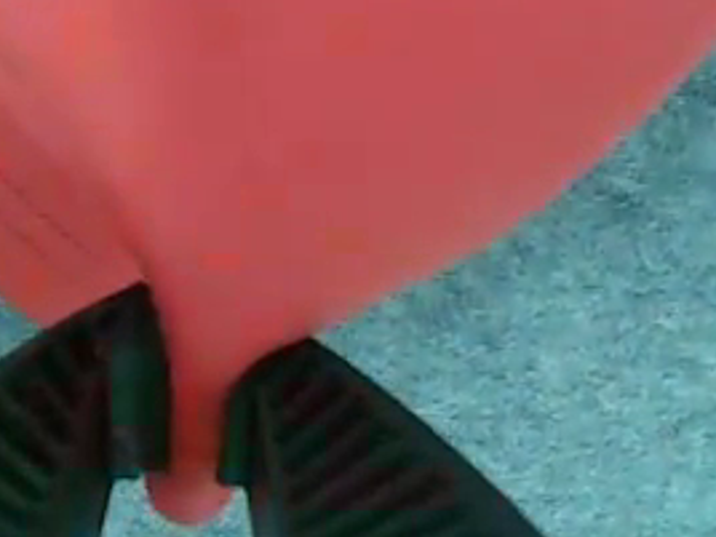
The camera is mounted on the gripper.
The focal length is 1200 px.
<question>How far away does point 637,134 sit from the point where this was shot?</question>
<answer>Looks like 22.9 centimeters.</answer>
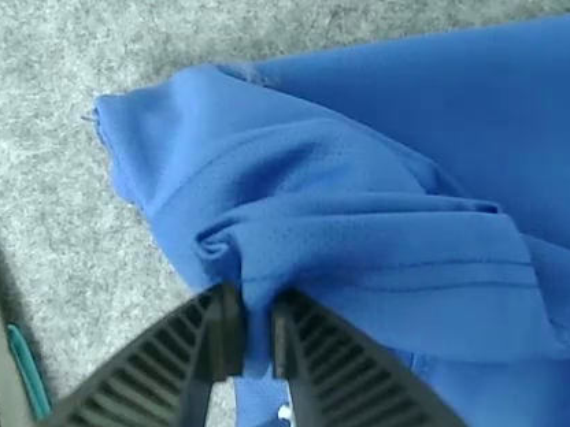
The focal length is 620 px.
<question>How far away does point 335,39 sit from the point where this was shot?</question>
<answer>Looks like 18.9 centimeters.</answer>
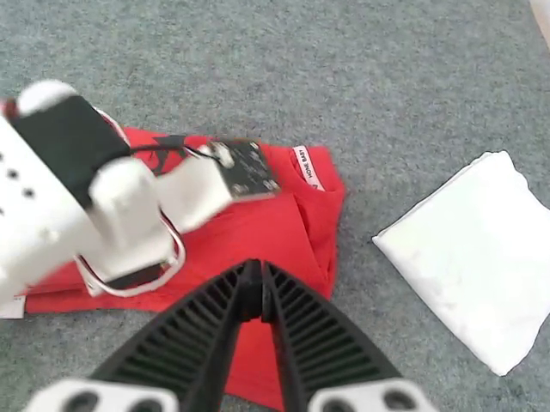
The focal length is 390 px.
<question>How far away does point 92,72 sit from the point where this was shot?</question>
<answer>Looks like 35.7 centimeters.</answer>
